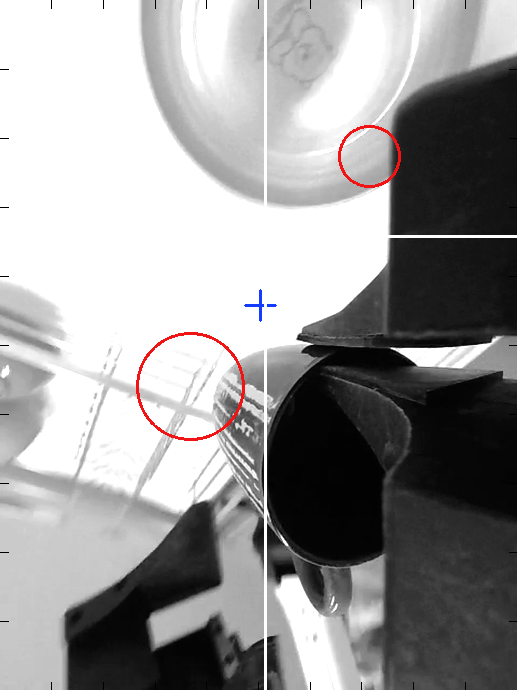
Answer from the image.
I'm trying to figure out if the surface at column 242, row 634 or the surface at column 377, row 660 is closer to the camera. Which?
The surface at column 242, row 634.
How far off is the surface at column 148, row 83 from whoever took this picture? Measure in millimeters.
267 mm.
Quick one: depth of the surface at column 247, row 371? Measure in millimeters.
154 mm.
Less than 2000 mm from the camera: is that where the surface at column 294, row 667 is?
Yes.
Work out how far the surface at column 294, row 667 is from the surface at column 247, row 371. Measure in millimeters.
767 mm.
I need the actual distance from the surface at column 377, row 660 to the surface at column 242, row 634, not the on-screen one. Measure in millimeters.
668 mm.
